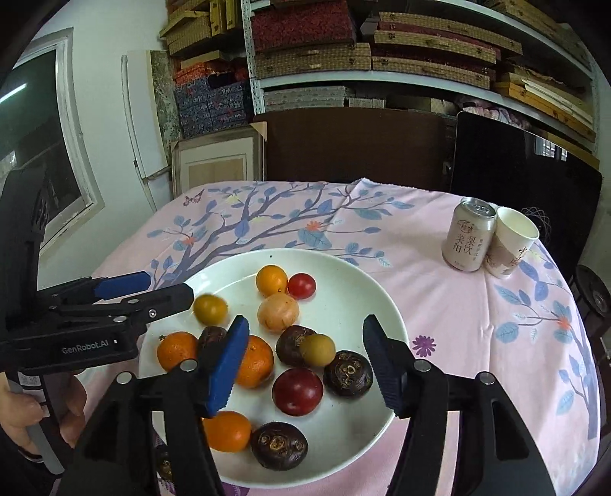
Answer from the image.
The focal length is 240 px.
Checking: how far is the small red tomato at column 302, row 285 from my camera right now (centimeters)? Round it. 25 centimeters
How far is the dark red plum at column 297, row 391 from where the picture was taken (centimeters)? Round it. 15 centimeters
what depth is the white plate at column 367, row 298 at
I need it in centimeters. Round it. 23 centimeters
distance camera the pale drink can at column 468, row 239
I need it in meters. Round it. 0.25 meters
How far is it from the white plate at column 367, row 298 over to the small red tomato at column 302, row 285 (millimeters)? 70 millimeters
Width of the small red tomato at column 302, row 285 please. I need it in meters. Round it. 0.03 meters
